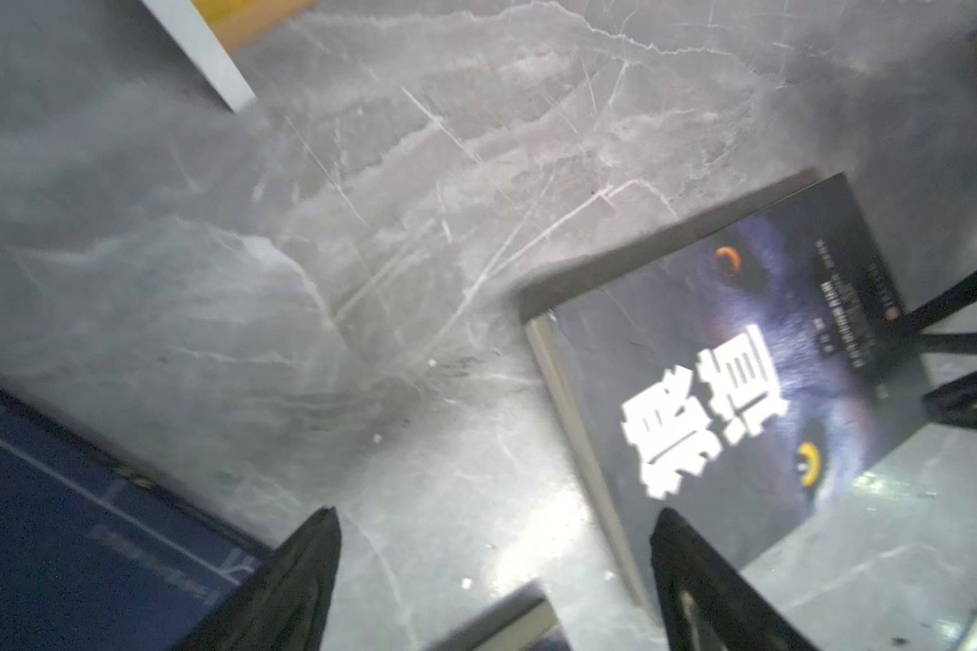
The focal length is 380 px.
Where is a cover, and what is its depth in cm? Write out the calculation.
Location: (742, 386)
Edges: (681, 249), (807, 517)
Span in pixels = √((807 − 681)² + (517 − 249)²) = 296 px
True span ≈ 14.2 cm
Depth = focal length × true span / span in pixels = 380 × 14.2 / 296 = 18.2 cm
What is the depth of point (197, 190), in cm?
16.8
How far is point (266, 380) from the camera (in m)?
0.165
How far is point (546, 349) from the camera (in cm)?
18.1
